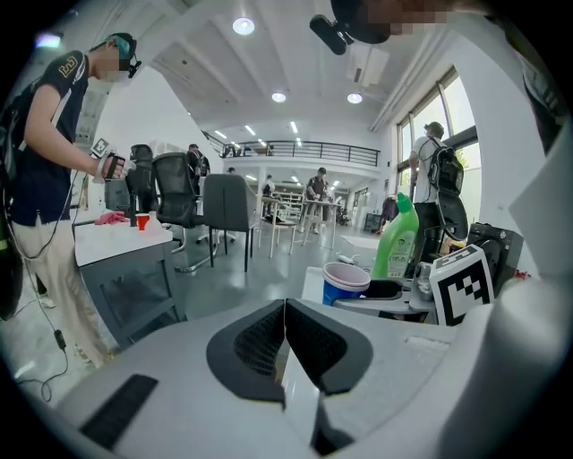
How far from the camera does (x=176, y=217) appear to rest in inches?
37.42

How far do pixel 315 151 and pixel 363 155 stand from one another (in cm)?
198.8

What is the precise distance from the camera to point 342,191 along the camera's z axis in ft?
18.447

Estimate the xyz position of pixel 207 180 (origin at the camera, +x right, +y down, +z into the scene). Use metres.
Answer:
(-0.555, -0.353, 0.869)

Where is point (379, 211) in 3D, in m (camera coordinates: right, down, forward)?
(3.547, -0.686, 4.413)

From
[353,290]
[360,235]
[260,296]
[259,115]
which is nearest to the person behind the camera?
[353,290]

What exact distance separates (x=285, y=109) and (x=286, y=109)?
0.078 metres

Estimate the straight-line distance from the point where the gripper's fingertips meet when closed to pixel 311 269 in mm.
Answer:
268

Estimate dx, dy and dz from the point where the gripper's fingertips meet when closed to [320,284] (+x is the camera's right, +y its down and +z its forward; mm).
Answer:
(78, 79, 194)

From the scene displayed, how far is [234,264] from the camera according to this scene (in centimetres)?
130.8

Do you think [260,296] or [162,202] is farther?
[162,202]

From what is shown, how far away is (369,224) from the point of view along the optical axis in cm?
468.6

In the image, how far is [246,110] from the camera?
4.890 m

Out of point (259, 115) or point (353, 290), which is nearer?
point (353, 290)

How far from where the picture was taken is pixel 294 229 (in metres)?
1.654

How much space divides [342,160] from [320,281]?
5.805 meters

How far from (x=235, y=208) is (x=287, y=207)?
17.150 ft

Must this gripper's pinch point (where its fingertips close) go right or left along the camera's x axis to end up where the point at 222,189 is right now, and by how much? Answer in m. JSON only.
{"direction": "left", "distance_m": 0.448}

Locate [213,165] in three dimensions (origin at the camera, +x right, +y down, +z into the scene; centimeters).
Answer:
(-234.8, -213.7, 395.6)

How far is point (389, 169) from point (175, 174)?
571.0 cm

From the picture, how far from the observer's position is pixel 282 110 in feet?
15.552

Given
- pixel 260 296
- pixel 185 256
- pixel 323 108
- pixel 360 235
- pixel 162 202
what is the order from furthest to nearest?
pixel 323 108 → pixel 360 235 → pixel 185 256 → pixel 162 202 → pixel 260 296

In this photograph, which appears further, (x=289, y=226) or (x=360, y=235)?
(x=360, y=235)

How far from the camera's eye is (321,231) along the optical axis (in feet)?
11.368

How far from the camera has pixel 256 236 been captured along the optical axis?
248.5cm

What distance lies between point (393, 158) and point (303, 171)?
3560 mm

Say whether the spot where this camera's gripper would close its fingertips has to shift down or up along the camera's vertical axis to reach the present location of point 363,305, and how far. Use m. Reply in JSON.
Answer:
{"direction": "down", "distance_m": 0.036}
